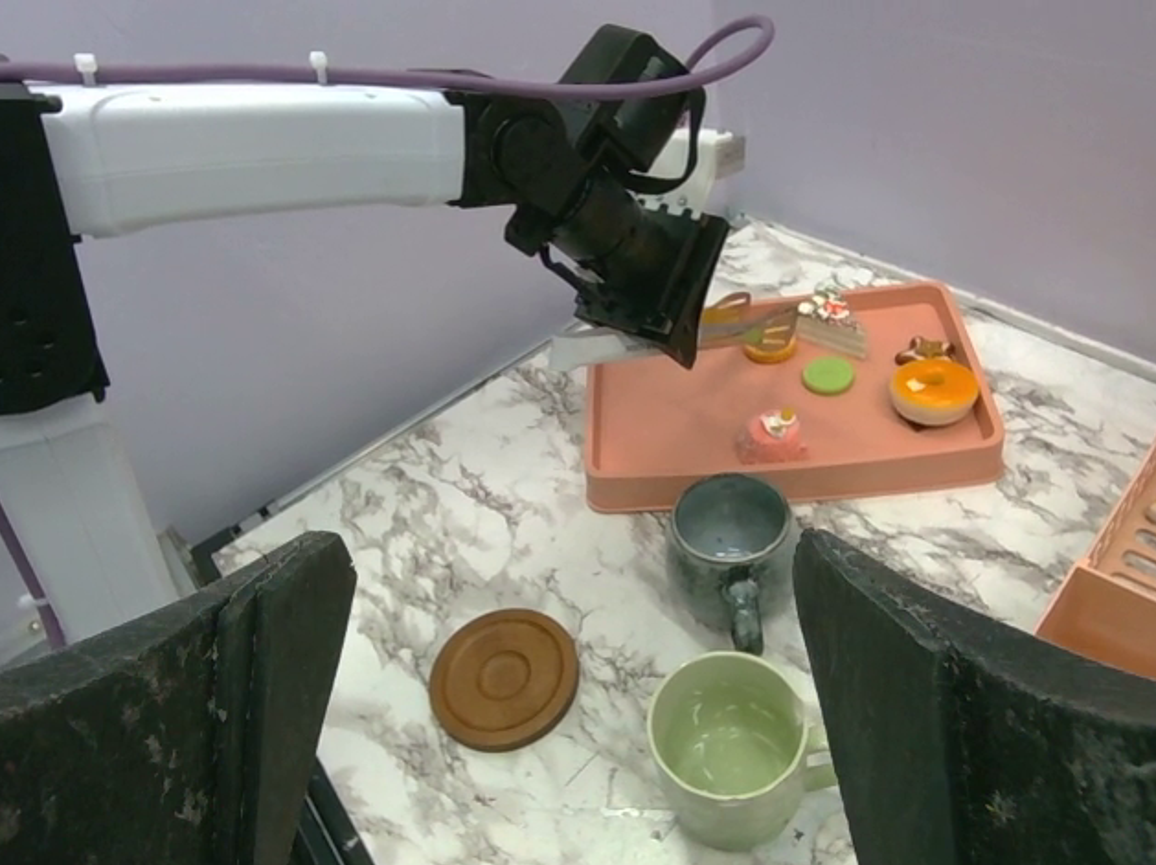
Query: If you guide a person sharing the camera's view toward the donut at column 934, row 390 by clock directions, with 12 straight ahead, is it closer to 9 o'clock or 3 o'clock?
Result: 3 o'clock
Query: Which way should the camera pan to push the pink cake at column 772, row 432 out of the frame as quickly as possible: left or right?
Result: left
Query: Which half of a non-mirrored copy of this photo contains the pink cake, left or right?
Result: right
Query: If the arm picks up the donut and sets it down on the pale green mug at column 736, row 739, is its sideways motion in the image leftward?
Result: yes
